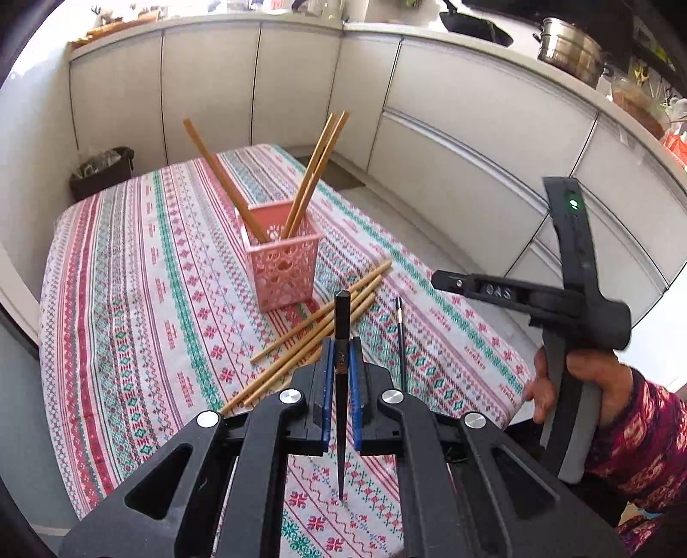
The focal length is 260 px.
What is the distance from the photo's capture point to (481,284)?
153mm

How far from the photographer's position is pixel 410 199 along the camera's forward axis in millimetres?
995

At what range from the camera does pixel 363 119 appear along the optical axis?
3.309ft

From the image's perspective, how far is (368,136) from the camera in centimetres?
103.5

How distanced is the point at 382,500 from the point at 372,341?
181mm

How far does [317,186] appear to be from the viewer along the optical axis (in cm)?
51.7

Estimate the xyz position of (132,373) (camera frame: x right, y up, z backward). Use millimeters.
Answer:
(-236, -103, -212)

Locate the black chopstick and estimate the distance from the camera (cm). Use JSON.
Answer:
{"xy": [342, 326], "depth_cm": 11.7}

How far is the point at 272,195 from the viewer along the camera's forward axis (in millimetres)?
475

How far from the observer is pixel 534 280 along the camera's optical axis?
0.664 metres

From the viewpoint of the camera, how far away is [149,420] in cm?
18.6

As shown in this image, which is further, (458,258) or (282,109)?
(282,109)

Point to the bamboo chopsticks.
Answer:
[317,332]

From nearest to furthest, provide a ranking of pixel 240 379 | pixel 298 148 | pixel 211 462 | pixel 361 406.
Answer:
pixel 211 462 < pixel 361 406 < pixel 240 379 < pixel 298 148

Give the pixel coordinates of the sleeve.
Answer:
(635, 442)

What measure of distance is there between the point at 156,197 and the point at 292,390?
0.523 m

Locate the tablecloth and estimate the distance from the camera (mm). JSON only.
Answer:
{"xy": [128, 300], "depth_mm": 266}

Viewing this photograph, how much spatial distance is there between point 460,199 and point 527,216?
24.7cm

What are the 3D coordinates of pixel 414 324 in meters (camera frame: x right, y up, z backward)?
(0.092, -0.056, -0.332)

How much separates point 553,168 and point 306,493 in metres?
0.840

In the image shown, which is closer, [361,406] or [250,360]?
[361,406]

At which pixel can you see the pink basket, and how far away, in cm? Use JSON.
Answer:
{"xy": [284, 268], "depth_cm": 27.1}
